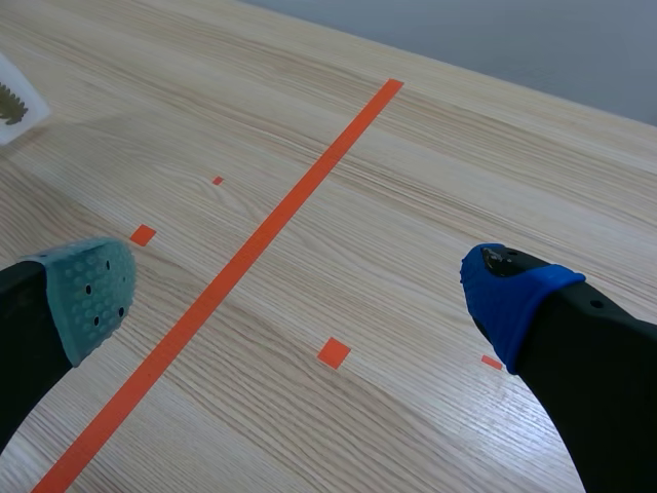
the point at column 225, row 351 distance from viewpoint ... 31.6 centimeters
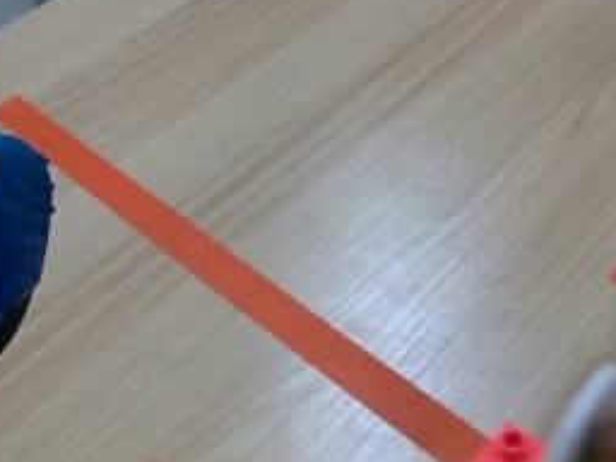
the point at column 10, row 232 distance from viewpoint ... 10.9 centimeters
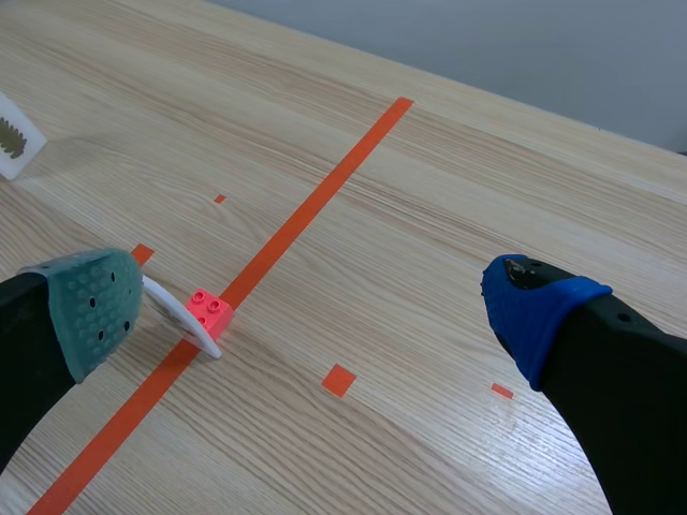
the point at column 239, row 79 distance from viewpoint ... 52.3 centimeters
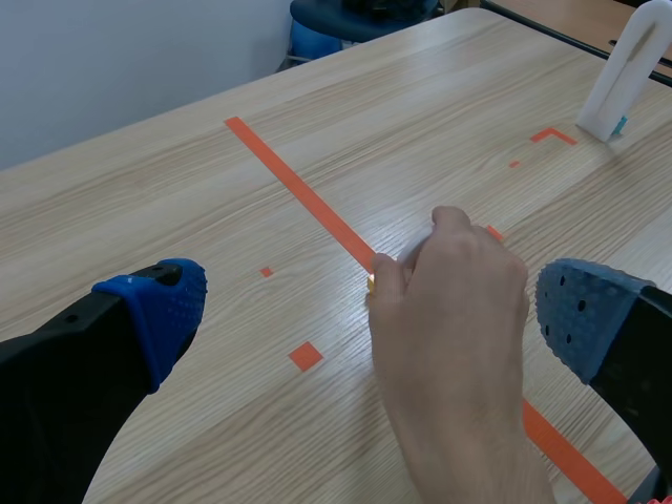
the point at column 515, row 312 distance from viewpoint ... 20.8 centimeters
